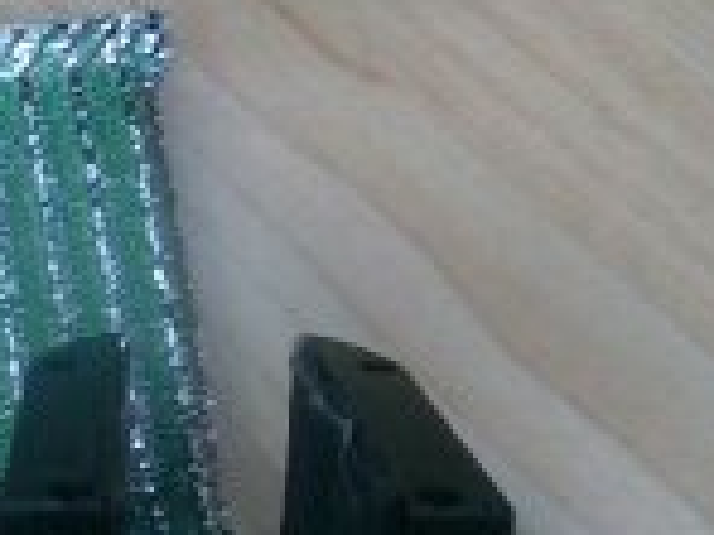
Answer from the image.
Operator: Using depth, how far is point 248,402 from point 508,147? Use a full sentence.
Robot: A string stretched from point 248,402 to point 508,147 would measure 2.2 inches.
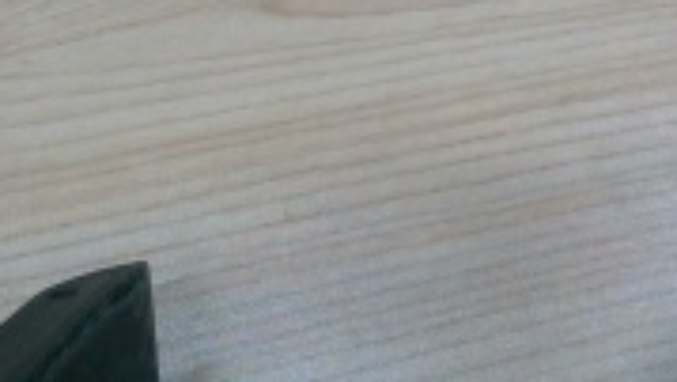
Operator: Using depth, how far is point 296,104 from point 410,319? Use a full sentence.
Robot: A string stretched from point 296,104 to point 410,319 would measure 1.8 inches.
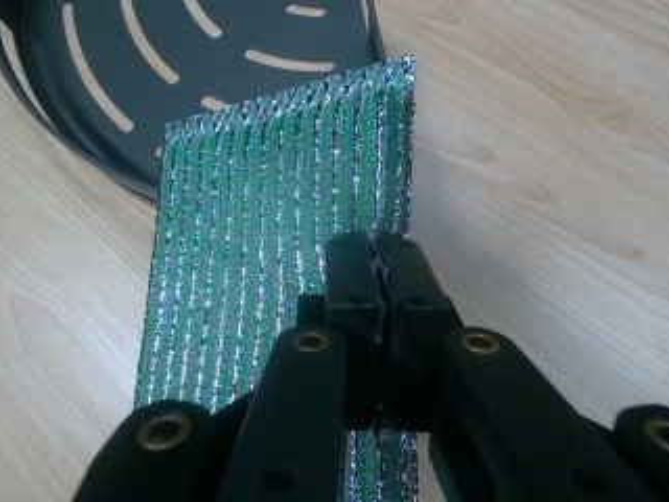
Operator: Using depth, how far is point 454,120 from point 281,63? Use a full sentence.
Robot: A string stretched from point 454,120 to point 281,63 would measure 4.2 inches.
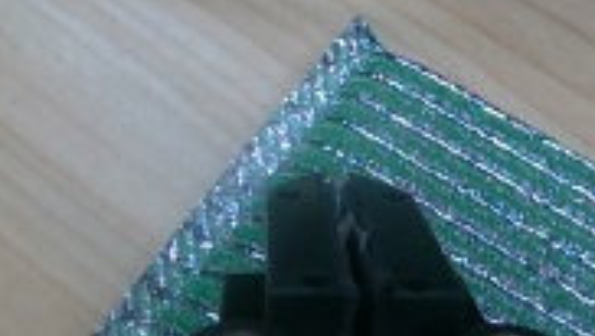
Operator: Using depth, how far is point 210,168 from point 380,148? Use a full sentence.
Robot: A string stretched from point 210,168 to point 380,148 would measure 1.4 inches.
